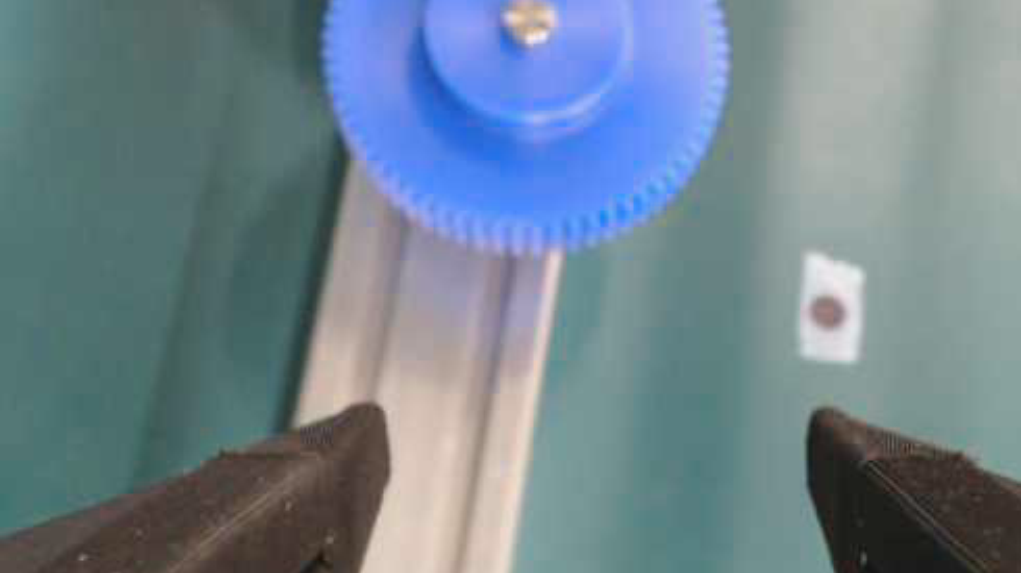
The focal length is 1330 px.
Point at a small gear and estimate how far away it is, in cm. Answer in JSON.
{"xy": [526, 44], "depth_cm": 30.6}
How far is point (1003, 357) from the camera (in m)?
0.389
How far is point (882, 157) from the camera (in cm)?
41.0
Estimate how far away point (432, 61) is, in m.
0.306
